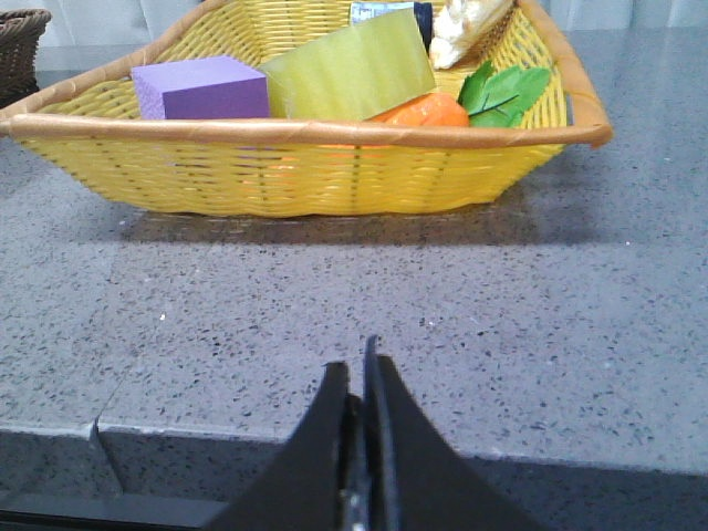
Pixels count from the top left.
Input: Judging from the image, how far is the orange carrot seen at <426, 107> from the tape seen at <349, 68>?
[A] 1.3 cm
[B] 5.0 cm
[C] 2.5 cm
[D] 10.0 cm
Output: [B] 5.0 cm
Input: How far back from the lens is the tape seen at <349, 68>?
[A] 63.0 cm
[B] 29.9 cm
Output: [B] 29.9 cm
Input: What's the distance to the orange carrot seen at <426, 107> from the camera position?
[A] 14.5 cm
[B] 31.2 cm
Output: [B] 31.2 cm
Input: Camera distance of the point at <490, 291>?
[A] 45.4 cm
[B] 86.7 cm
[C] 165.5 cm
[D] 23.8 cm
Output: [D] 23.8 cm
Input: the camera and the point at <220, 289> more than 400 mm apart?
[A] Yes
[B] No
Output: [B] No
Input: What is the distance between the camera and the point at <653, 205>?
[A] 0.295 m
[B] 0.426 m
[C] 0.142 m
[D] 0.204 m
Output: [A] 0.295 m
